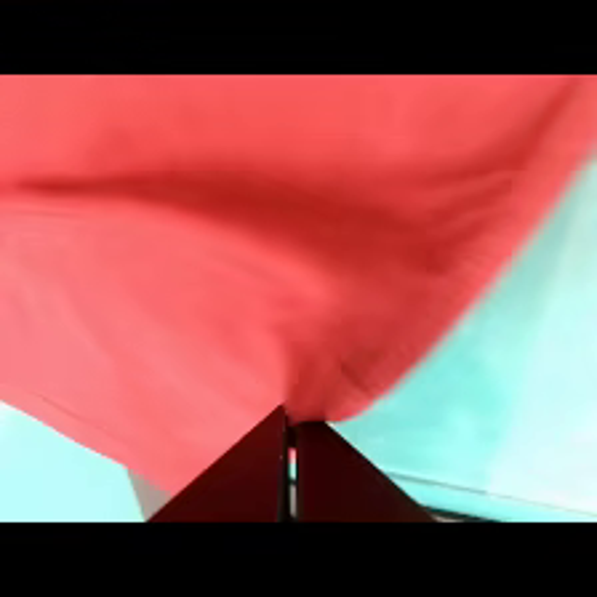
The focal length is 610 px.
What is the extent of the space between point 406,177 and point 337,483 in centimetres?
10.9

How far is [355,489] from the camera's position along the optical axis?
0.114 m

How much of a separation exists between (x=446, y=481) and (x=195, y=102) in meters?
0.185

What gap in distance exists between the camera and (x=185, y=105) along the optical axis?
0.196 metres

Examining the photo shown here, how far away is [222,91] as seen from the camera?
190 millimetres

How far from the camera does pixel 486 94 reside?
16.8 cm

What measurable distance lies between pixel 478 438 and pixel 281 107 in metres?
0.150

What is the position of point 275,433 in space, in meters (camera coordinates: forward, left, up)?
(0.145, -0.004, -0.024)

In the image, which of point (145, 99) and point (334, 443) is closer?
point (334, 443)

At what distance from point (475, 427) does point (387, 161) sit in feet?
0.382

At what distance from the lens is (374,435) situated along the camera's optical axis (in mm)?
261

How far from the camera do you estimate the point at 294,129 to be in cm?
18.9

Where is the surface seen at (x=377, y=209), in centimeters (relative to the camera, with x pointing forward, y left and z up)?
(19.7, -3.8, 3.9)

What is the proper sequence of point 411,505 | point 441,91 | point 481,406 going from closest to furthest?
point 411,505
point 441,91
point 481,406

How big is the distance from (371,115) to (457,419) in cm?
12.6

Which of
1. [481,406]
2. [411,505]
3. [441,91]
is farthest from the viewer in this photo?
[481,406]

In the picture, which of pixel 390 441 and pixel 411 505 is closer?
pixel 411 505

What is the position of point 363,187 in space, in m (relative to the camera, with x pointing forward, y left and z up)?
(0.194, -0.033, 0.046)

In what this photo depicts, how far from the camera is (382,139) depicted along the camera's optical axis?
0.183m

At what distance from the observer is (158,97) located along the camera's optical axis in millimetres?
198

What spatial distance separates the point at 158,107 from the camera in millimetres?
200

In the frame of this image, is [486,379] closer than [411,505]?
No

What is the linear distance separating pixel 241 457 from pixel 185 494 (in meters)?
0.020
